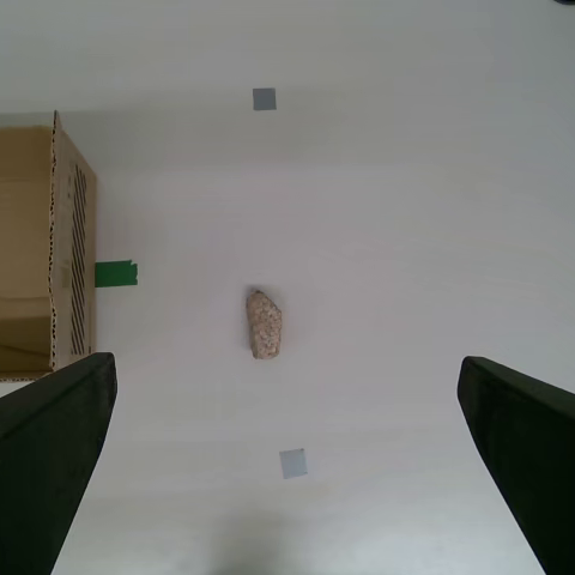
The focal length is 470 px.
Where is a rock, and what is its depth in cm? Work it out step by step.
Location: (266, 318)
Endpoints: (264, 295), (264, 358)
Size in pixels = 358 - 295 = 63 px
Real size: about 6.1 cm
Distance = focal length * real size / size in pixels = 470 * 6.1 / 63 = 45.5 cm
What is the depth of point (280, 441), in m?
0.45
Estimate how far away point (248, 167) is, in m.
0.49
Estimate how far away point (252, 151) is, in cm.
49.3
